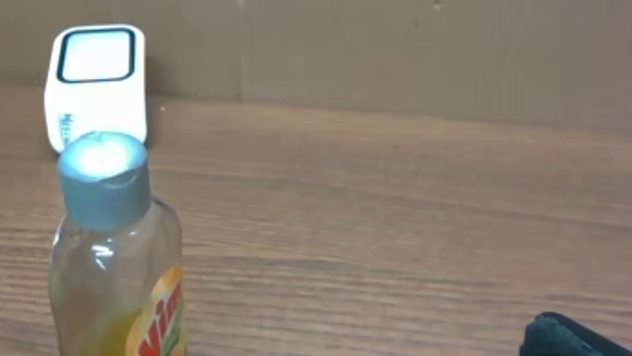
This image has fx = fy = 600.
I need the width of the bottle cap located at column 104, row 157. 29mm.
The bottle cap located at column 104, row 157 — depth? 206mm.
